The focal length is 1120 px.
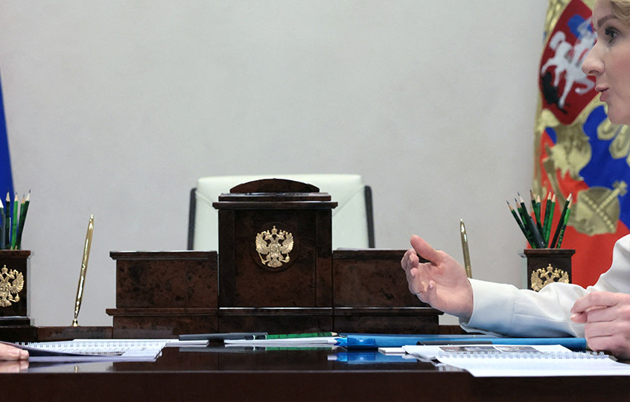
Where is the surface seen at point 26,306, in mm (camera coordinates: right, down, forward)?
(-582, 213, 2242)

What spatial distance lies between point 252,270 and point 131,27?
204 centimetres

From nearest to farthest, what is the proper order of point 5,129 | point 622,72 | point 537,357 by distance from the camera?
point 537,357
point 622,72
point 5,129

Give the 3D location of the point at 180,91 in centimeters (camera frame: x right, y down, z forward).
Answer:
(-46, -37, 377)

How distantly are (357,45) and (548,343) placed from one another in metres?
2.41

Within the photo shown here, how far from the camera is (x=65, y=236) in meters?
3.74

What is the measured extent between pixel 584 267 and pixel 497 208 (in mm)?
433

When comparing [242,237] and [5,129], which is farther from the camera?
[5,129]

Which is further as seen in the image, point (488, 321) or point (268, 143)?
point (268, 143)

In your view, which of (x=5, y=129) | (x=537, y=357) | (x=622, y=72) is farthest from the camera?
(x=5, y=129)

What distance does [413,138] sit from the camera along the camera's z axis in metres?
3.86

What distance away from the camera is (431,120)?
12.7 feet

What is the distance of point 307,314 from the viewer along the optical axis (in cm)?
189

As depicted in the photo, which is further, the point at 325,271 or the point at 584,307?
the point at 325,271

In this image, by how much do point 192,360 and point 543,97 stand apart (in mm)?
2615

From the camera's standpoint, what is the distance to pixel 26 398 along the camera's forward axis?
1093mm

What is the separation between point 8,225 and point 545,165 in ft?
6.37

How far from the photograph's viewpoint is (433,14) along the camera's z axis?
3.84 meters

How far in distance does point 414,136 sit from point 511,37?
47cm

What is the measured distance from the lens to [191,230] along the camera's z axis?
124 inches

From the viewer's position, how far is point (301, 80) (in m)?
3.80

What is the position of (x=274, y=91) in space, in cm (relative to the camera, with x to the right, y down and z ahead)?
(-14, -37, 380)

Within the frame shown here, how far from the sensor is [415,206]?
386cm
